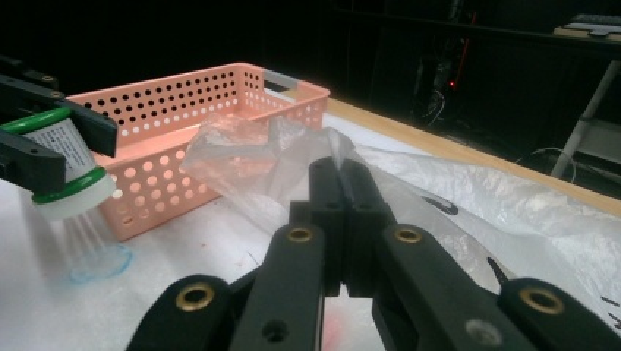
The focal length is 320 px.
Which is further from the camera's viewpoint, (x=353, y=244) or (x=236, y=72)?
(x=236, y=72)

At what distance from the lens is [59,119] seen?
0.172 metres

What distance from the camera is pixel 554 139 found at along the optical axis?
1.425 m

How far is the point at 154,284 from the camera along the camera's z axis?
25.5cm

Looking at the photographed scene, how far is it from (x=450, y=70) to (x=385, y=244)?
206.3cm

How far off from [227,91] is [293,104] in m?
0.202

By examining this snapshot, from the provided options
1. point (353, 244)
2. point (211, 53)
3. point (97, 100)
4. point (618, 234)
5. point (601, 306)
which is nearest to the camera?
point (353, 244)

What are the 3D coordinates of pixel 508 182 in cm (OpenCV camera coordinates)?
(19.9, 0.7, 31.7)

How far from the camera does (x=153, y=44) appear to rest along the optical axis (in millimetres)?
936

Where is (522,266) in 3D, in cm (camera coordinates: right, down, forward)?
(17.4, 7.5, 25.9)

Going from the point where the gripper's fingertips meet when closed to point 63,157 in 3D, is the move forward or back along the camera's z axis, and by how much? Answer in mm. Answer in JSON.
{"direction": "forward", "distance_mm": 44}

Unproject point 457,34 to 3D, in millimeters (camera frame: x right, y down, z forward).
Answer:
(469, -448, 1004)

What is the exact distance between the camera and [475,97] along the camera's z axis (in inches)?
70.18

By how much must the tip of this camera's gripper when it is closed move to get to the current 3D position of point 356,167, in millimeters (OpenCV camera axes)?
(8, -9, 4)

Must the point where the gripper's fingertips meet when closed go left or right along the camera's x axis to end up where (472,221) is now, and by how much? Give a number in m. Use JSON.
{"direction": "right", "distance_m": 0.143}

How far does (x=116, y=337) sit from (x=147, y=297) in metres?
0.033

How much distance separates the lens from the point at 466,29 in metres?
0.980

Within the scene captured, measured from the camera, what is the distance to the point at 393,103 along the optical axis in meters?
1.585

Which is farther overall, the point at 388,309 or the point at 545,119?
the point at 545,119

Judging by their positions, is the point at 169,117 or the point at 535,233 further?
the point at 169,117

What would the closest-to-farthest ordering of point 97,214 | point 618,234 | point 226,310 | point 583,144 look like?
point 226,310, point 618,234, point 97,214, point 583,144

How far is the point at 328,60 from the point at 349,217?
60.28 inches

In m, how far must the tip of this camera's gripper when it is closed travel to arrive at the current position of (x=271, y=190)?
0.060

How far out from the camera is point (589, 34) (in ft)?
2.896

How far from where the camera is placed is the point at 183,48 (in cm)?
101.0

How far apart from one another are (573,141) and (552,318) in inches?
66.19

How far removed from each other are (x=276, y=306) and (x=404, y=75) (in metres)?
1.645
